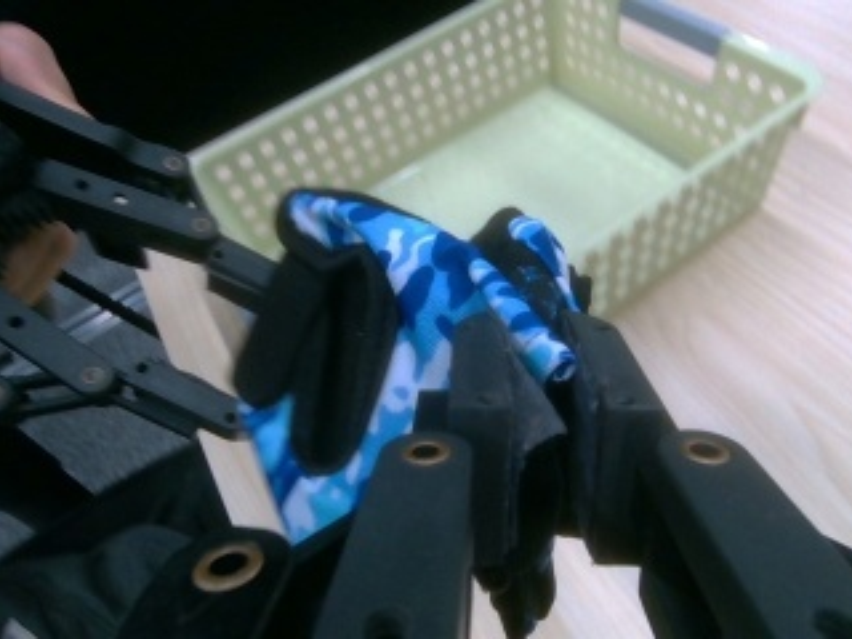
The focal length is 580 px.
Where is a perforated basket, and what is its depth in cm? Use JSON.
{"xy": [712, 187], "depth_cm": 28.6}
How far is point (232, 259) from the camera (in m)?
0.18
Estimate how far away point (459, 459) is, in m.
0.06
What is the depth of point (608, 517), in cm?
7.1
